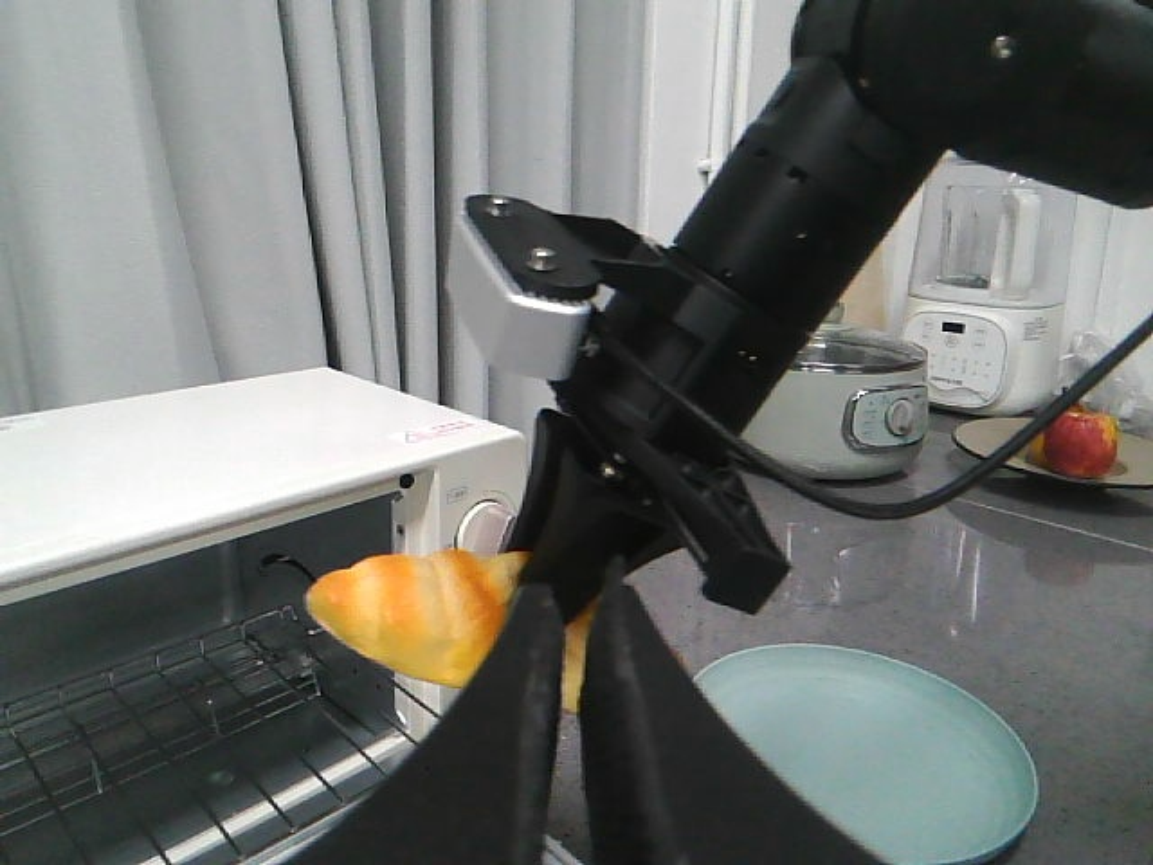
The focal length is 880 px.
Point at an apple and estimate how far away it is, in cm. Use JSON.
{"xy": [1074, 446], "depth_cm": 97.9}
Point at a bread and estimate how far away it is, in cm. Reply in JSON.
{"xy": [426, 617], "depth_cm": 30.2}
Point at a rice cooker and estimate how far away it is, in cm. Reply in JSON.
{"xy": [847, 413], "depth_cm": 95.9}
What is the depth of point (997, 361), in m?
1.26
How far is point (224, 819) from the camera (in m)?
0.42
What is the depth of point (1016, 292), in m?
1.28
